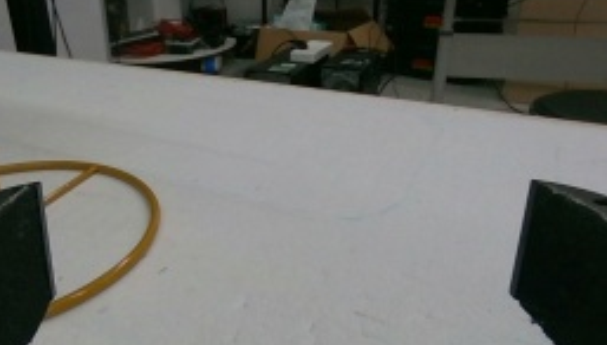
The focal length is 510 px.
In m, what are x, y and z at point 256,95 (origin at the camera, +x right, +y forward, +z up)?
(-0.042, 0.445, 0.066)

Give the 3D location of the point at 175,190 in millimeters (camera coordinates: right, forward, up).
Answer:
(-72, 282, -10)

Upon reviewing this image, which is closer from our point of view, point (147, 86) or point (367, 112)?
point (367, 112)

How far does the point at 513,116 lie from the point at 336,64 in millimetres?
1388

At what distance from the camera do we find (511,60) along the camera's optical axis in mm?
1821

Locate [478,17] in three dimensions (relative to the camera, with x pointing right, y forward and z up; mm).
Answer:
(757, 2416, 682)

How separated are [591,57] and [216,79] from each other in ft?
5.37

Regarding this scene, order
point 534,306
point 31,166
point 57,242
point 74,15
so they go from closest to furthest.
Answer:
point 534,306 < point 57,242 < point 31,166 < point 74,15

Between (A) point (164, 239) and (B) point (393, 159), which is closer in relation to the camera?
(A) point (164, 239)

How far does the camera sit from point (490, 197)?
281 millimetres

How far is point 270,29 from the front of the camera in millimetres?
2416

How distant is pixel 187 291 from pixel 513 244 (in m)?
0.14

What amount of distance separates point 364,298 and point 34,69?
0.49 metres

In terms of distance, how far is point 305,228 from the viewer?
0.25 meters

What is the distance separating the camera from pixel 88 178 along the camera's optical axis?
292 millimetres

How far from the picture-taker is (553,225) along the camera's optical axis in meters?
0.10

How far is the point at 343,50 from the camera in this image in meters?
2.08

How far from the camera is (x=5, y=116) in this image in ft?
1.30

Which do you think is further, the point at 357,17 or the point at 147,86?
the point at 357,17

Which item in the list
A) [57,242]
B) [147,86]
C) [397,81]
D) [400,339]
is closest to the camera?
[400,339]

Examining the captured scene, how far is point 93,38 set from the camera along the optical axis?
2.02m

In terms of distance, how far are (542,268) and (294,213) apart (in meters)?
0.17

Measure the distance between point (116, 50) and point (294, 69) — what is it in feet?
4.05
